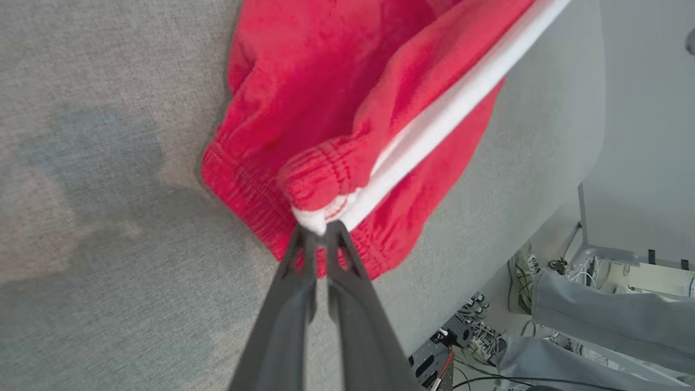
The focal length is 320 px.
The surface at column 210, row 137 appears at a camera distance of 16.9 centimeters.
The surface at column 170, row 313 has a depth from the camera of 16.0 centimeters.
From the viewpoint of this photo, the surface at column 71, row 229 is 13.1 centimeters away.
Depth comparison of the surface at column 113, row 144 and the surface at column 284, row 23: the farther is the surface at column 284, row 23.
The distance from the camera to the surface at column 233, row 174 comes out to 15.5 centimeters.
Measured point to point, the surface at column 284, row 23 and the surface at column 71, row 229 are 14.5 centimeters apart.
